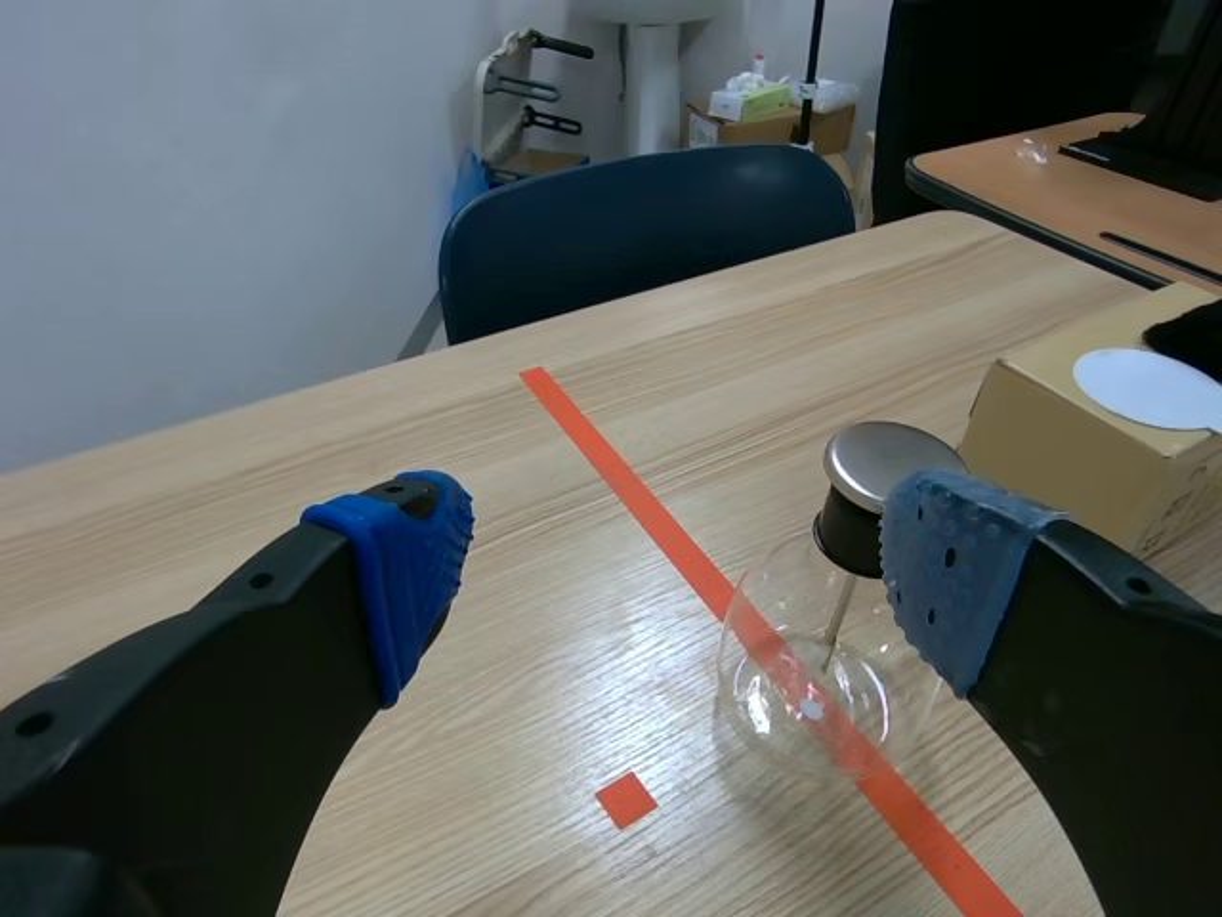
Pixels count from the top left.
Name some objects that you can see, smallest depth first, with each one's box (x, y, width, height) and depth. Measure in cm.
1. red tape strip: [521, 367, 501, 550], 30.2 cm
2. red tape square: [596, 772, 61, 57], 32.5 cm
3. brown desk: [0, 214, 1142, 703], 34.3 cm
4. white round disc: [1075, 350, 147, 80], 37.2 cm
5. cardboard box: [960, 285, 262, 273], 39.2 cm
6. dark blue chair: [439, 145, 416, 199], 64.5 cm
7. brown desk: [907, 115, 315, 177], 79.0 cm
8. tissue box: [708, 84, 84, 38], 204.6 cm
9. cardboard box: [684, 105, 171, 50], 212.8 cm
10. cardboard box: [498, 147, 92, 31], 242.2 cm

